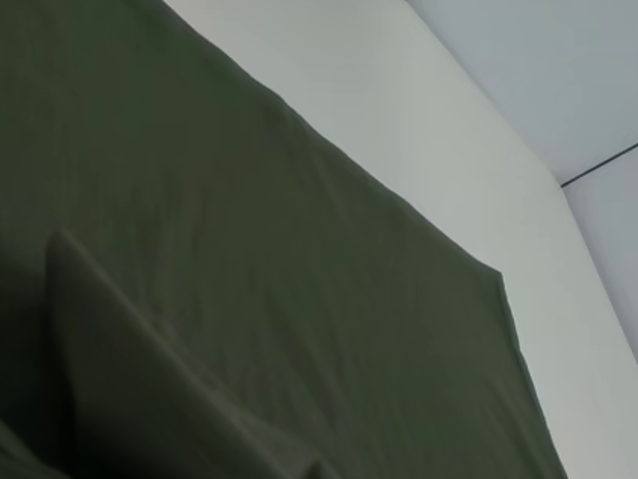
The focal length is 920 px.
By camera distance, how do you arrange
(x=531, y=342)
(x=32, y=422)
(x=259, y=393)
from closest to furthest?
(x=32, y=422) → (x=259, y=393) → (x=531, y=342)

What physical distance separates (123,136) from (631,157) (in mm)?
980

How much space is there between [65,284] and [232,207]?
0.166 meters

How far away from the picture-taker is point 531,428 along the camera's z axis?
0.630 metres

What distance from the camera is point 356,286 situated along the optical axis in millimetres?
510

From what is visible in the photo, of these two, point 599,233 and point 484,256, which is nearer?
point 484,256

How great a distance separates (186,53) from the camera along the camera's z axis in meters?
0.471

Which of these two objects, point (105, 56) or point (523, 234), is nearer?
point (105, 56)

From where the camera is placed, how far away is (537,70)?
1.110 meters

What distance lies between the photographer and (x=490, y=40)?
1066 mm

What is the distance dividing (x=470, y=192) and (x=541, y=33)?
1.090 ft

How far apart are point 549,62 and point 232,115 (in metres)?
0.714

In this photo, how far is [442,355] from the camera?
56.5 cm

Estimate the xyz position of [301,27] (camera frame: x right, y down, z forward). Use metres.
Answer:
(-0.013, -0.152, 0.658)

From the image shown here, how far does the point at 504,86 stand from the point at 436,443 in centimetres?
71.0

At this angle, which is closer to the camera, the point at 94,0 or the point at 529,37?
the point at 94,0

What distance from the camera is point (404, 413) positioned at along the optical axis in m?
0.480

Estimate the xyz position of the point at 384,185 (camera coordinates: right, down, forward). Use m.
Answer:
(0.045, -0.038, 0.638)

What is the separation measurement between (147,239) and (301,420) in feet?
0.337

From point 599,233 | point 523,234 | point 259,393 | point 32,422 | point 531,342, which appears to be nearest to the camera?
point 32,422

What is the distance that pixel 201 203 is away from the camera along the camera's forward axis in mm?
411

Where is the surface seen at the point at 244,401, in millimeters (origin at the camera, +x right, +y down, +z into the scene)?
(-30, 64, 363)

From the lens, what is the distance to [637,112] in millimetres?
1187
